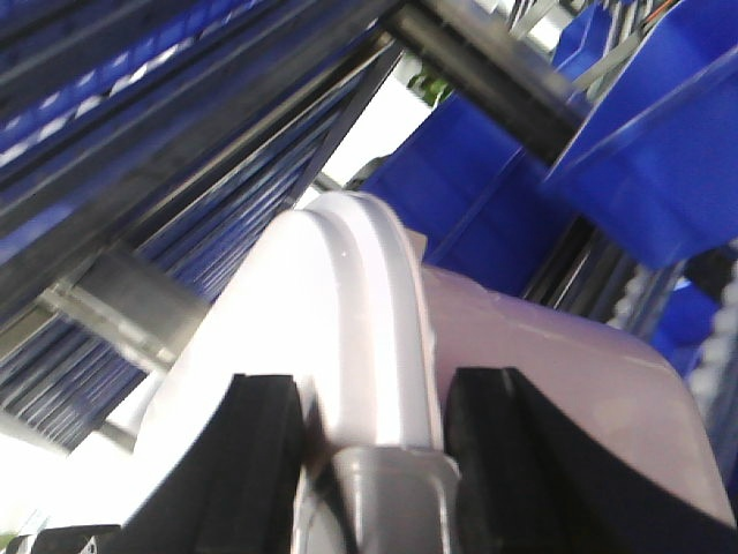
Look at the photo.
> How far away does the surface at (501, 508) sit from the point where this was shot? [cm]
7.6 centimeters
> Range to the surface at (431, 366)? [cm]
11.0 centimeters
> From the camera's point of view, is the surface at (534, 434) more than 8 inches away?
No
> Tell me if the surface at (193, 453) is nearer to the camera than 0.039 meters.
No
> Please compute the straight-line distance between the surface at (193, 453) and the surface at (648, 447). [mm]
127 millimeters
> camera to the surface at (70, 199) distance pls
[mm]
417 millimeters
